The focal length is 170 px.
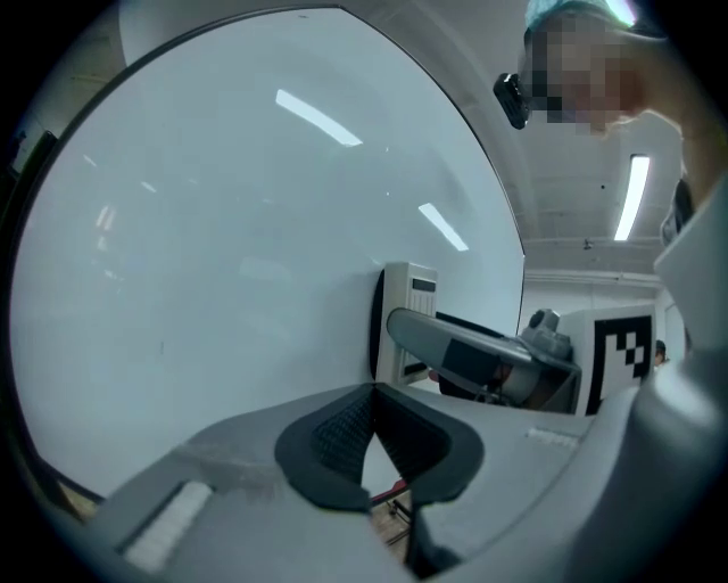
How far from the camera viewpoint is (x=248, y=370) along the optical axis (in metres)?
0.109

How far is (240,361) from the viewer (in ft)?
0.348

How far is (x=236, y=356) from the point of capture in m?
0.104

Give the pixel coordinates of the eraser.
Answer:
[397,292]

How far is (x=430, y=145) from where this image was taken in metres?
0.228
